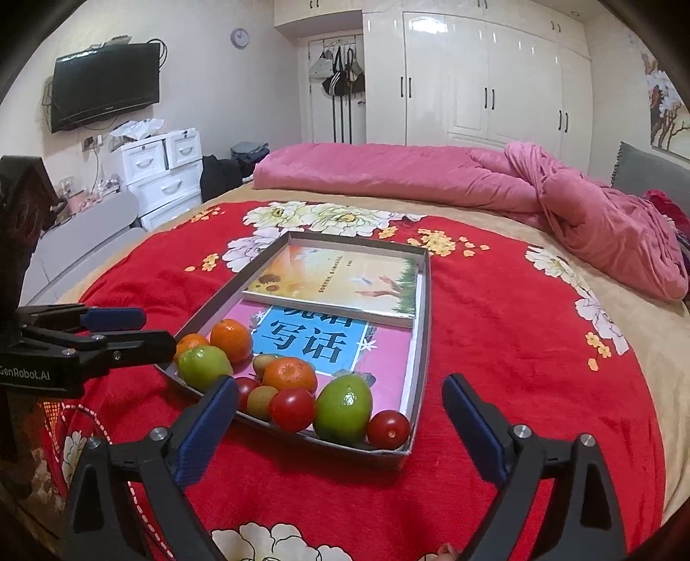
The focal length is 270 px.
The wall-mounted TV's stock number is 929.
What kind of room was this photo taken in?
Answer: It was taken in a bedroom.
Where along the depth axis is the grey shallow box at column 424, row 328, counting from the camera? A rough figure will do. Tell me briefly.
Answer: 25 cm from the camera.
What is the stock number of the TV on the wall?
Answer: It is 929.
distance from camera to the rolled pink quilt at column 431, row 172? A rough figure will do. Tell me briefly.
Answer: Maybe 65 cm.
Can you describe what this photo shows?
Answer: A shallow box holding round fruits and tomatoes in red, orange and green sits on a bed with a red flowered cover, with black gripper parts around the edges of the view. A pink quilt is bunched up at the back of the bed. Behind it are white wardrobes, a wall-mounted TV and a small white chest of drawers.
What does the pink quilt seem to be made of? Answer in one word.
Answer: Fabric
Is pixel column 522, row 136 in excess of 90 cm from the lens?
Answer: Yes
